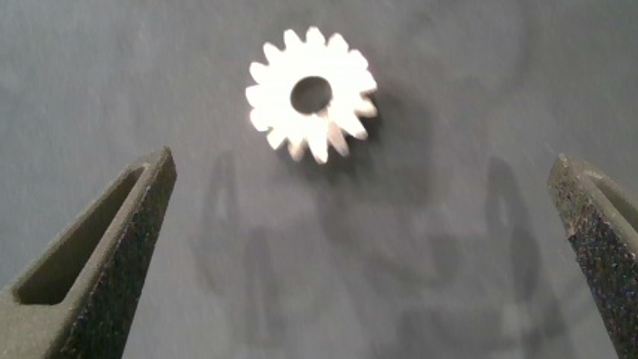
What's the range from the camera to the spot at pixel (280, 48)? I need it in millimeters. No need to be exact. 185 millimetres.
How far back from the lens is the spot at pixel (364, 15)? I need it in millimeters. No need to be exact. 183 millimetres.
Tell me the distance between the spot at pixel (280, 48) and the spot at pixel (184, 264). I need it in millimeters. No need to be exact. 95 millimetres.
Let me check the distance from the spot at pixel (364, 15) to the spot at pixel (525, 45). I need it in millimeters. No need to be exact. 62 millimetres.
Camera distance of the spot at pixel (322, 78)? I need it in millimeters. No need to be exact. 164 millimetres.
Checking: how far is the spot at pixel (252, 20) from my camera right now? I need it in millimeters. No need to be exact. 185 millimetres.
